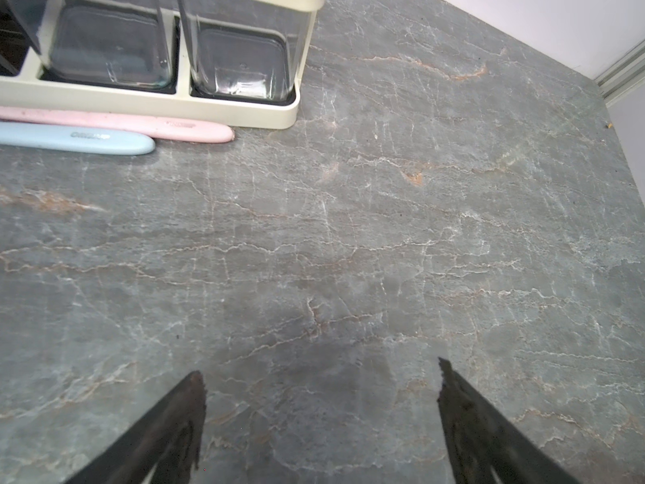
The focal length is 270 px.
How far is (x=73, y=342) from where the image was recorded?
12.9 centimetres

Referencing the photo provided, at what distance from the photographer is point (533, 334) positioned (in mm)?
209

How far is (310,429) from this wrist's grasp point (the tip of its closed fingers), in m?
0.065

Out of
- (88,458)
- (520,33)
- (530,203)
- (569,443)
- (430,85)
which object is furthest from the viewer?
(520,33)

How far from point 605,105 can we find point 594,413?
0.434 meters

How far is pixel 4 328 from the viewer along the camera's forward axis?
0.123m

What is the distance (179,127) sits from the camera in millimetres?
175

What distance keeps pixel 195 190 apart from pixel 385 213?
0.135 meters

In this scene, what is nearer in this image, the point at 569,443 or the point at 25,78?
the point at 25,78

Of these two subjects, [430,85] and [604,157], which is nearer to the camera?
[430,85]

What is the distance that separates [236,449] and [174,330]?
62 mm

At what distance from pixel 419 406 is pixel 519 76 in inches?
15.99

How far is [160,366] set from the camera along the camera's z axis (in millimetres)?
135

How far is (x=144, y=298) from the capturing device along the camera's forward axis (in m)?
0.143

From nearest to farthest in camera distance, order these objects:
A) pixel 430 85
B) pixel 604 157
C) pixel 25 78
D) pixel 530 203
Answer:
1. pixel 25 78
2. pixel 530 203
3. pixel 430 85
4. pixel 604 157

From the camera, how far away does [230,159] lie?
18.7 centimetres

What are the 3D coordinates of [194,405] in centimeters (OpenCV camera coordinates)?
(-4.1, 4.9, 8.9)

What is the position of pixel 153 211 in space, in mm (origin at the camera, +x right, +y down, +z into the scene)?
(-101, -17, 160)

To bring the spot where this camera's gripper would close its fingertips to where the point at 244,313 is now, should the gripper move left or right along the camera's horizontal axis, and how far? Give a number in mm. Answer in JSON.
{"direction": "left", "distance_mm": 45}

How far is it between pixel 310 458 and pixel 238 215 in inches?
5.20

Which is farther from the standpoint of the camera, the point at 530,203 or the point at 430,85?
the point at 430,85

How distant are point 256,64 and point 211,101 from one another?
1.61 inches

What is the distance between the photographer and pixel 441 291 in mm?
199

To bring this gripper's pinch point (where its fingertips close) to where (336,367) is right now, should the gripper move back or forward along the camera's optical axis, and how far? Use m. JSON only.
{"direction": "forward", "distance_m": 0.063}

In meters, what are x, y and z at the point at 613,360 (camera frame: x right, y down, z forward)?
(0.237, 0.090, 0.224)

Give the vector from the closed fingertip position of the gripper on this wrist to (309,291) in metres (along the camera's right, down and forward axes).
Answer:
(-0.008, -0.020, 0.074)

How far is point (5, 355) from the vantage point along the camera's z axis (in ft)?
0.395
